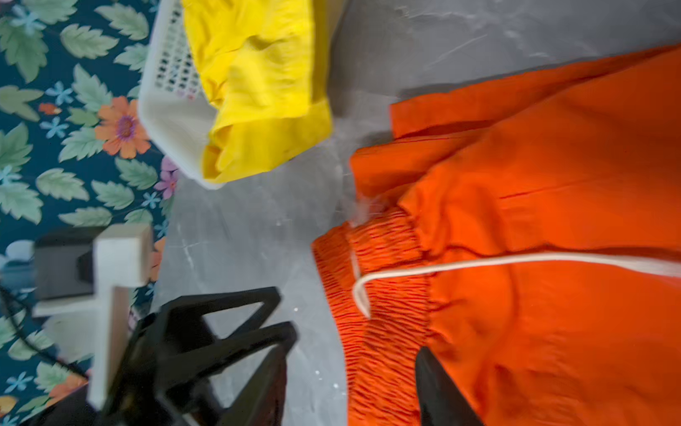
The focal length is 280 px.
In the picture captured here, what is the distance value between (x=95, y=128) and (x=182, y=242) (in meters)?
0.239

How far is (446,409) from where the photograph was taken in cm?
6.9

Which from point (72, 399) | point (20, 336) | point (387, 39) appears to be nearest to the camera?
point (72, 399)

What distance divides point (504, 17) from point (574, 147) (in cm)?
12.4

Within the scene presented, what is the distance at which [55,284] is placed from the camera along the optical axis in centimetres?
14.9

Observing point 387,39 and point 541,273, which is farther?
point 387,39

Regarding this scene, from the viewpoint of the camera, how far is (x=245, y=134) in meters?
0.237

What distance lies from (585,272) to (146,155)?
69.1 centimetres

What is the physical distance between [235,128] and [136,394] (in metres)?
0.183

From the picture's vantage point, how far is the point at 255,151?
23.9cm

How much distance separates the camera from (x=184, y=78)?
0.422 m

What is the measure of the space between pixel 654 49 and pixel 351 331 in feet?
0.969

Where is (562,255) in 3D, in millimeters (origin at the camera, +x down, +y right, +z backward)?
(26, 148, -184)

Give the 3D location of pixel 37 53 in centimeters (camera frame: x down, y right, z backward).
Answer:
(-22.5, -45.4, -42.3)

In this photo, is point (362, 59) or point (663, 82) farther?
point (362, 59)

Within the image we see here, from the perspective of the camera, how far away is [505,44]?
226 mm

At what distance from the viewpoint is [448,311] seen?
21.9cm

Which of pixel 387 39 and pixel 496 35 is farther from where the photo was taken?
pixel 387 39

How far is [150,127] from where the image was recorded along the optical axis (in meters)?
0.382

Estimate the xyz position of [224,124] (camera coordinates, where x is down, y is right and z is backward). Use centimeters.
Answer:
(-6.9, -9.5, -23.1)

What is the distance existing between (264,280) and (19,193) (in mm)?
428

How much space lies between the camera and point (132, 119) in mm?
534

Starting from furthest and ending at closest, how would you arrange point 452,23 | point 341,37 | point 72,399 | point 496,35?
point 341,37 → point 452,23 → point 496,35 → point 72,399
